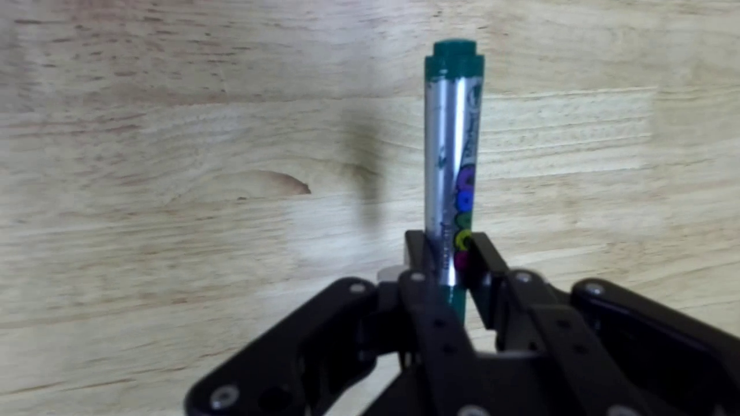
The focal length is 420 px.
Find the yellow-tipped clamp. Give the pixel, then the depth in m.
Not in the image.
